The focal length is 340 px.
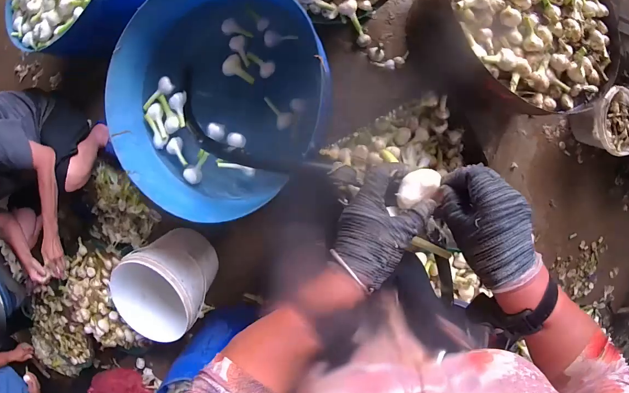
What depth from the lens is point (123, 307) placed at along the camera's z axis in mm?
1025

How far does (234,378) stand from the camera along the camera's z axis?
292 mm

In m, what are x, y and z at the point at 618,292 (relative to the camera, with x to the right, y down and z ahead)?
(1.624, 0.546, 1.220)

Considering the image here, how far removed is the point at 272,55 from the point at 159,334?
0.965 meters

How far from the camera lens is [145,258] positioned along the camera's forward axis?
0.998 meters

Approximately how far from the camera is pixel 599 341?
25.0 centimetres

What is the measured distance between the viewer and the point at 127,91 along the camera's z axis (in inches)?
31.94

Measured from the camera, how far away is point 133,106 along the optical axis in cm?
86.3

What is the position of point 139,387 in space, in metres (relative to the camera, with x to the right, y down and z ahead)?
(-0.886, 0.928, 1.307)

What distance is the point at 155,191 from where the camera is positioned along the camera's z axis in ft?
2.732

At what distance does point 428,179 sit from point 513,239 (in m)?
0.112

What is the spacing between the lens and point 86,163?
0.853 meters

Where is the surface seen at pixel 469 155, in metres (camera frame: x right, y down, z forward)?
(0.465, -0.122, 0.940)

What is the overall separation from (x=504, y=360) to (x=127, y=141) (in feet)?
3.166

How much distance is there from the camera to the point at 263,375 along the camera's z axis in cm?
30.6

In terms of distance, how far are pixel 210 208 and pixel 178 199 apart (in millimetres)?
93
